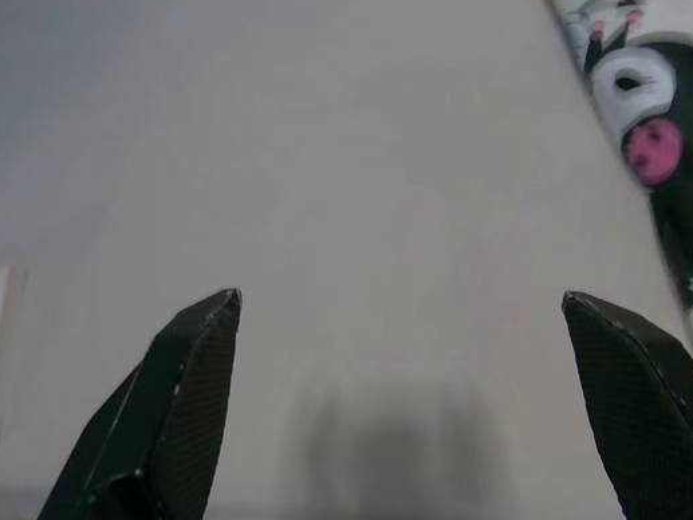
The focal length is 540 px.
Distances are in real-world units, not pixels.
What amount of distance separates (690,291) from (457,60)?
0.867 ft

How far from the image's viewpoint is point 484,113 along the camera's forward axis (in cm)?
42.3

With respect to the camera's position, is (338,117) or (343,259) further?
(338,117)

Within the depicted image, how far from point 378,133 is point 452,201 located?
0.310 ft

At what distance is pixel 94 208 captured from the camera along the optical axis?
0.480 meters

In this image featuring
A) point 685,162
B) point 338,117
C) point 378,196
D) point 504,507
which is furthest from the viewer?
point 338,117

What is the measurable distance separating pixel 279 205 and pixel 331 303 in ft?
0.329

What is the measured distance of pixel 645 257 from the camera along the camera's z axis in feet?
1.086

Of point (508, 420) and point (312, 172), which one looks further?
point (312, 172)

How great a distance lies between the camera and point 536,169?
1.257 ft

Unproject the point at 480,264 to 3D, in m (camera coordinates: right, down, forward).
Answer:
(0.088, 0.003, 0.356)

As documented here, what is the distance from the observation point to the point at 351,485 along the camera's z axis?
314 millimetres

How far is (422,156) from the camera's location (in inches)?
16.37

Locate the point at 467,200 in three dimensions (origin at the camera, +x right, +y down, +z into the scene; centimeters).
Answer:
(8.5, -4.2, 38.4)

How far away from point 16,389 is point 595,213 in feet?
1.371

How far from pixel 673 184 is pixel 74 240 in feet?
1.482

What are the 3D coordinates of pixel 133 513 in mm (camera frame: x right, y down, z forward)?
(-26, 32, 70)

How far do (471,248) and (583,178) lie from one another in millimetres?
93

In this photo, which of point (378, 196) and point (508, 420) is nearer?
point (508, 420)

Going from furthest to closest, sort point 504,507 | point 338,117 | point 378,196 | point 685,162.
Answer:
point 338,117 → point 378,196 → point 685,162 → point 504,507

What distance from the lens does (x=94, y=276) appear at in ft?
1.428

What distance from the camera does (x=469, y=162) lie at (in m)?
0.401

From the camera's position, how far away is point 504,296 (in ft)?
1.117
